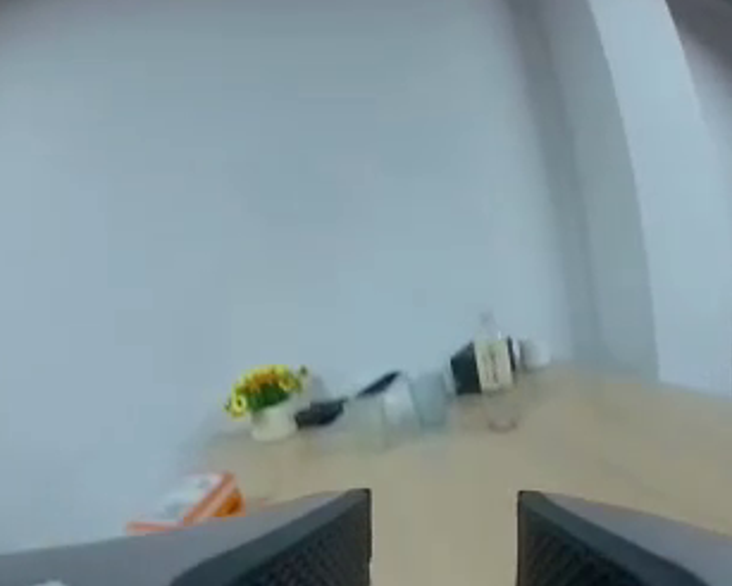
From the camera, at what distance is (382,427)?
631mm

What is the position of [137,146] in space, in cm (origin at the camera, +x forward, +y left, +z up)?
(95.2, 66.0, 41.2)

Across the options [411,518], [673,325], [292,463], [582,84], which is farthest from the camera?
[582,84]

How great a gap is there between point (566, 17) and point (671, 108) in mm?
519

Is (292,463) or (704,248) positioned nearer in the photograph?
(292,463)

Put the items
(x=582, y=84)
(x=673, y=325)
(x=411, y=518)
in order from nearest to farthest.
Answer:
(x=411, y=518) → (x=673, y=325) → (x=582, y=84)

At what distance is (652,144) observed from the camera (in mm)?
917

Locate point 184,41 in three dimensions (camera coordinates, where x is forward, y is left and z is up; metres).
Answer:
(0.970, 0.580, 0.756)

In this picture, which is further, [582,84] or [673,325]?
[582,84]

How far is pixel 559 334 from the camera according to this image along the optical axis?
1.100m

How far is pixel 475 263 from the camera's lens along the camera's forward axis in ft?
3.524

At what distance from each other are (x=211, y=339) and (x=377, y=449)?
57.5cm

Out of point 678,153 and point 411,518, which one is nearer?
point 411,518

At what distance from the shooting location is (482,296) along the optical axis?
1072 millimetres

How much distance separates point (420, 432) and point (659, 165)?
1.148 m

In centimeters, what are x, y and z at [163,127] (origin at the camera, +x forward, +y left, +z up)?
(96.3, 58.9, 46.7)

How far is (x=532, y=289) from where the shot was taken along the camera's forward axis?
1096mm

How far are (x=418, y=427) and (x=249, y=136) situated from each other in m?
0.892

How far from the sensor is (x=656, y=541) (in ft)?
0.165

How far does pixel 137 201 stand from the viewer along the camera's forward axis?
95.1 centimetres

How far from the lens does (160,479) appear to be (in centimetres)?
92.8

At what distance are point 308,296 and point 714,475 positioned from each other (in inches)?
37.58

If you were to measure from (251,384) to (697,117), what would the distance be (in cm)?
178.5
